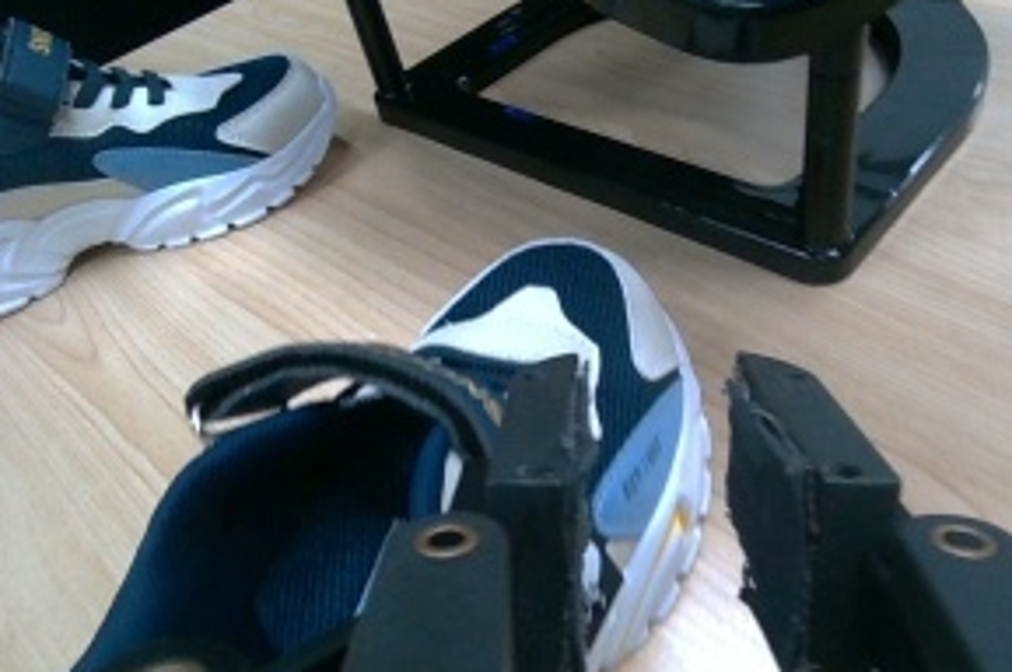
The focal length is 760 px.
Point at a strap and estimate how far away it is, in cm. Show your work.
Location: (26, 99)
Edge pixels: (11, 153), (44, 31)
Apparent span = √((44 - 11)² + (153 - 31)²) = 126 px
Real span ≈ 5.1 cm
Depth = focal length × real span / apparent span = 760 × 5.1 / 126 = 30.8 cm
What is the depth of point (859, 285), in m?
0.268
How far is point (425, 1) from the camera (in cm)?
50.0
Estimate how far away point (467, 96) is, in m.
0.379
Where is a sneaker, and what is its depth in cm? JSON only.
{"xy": [40, 155], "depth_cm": 31.0}
